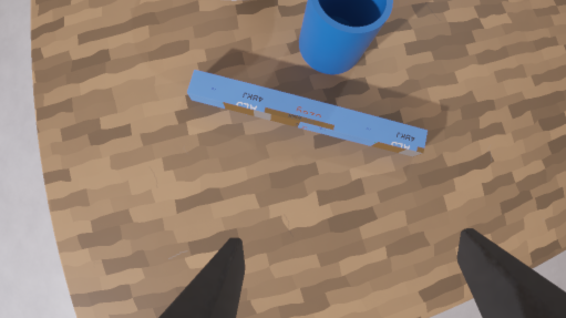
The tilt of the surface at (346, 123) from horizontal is 0°.
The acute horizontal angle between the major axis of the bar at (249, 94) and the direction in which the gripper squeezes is 15°.
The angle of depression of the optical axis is 83°.
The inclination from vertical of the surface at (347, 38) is 0°.
